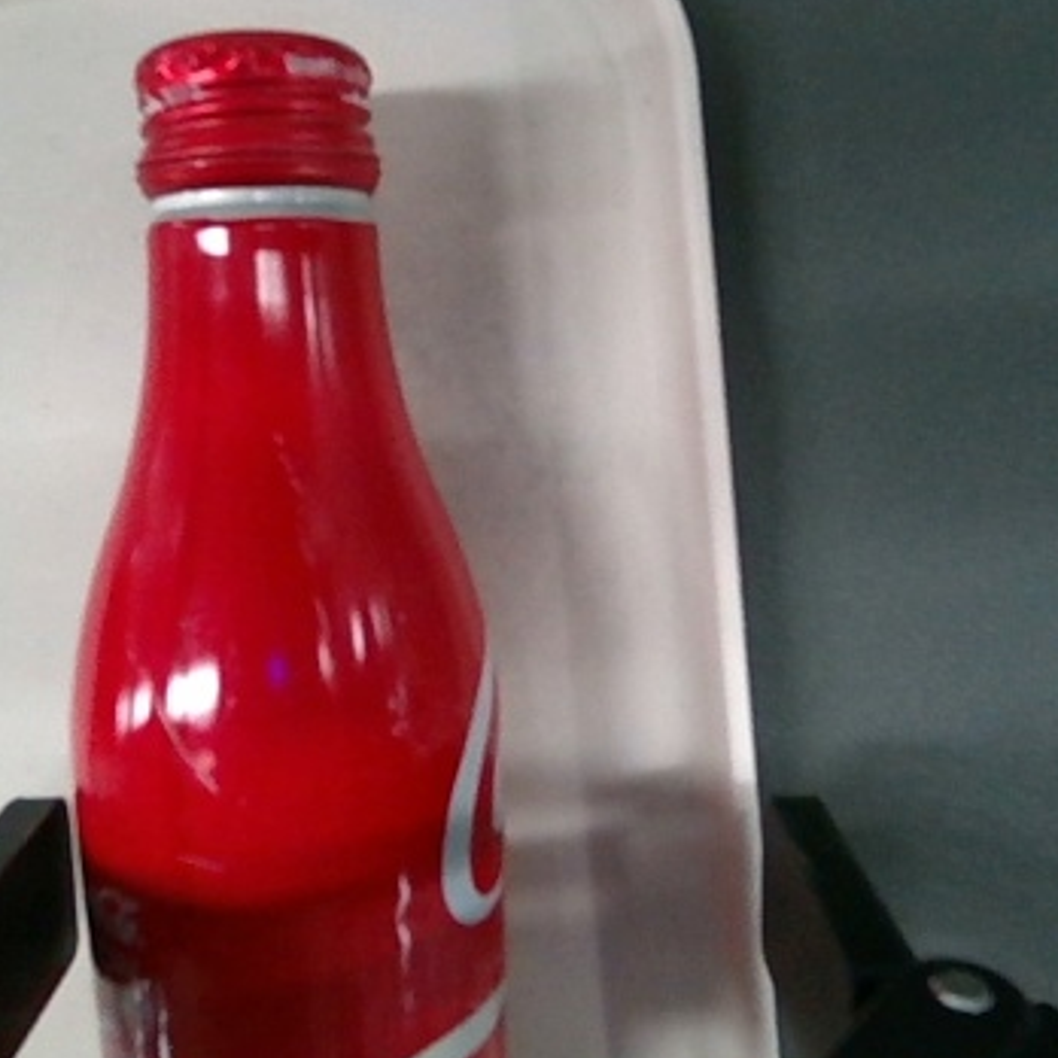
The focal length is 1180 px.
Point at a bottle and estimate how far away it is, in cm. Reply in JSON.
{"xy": [284, 661], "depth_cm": 12.8}
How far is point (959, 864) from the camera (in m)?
0.170
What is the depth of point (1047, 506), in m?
0.166
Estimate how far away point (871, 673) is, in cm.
17.0
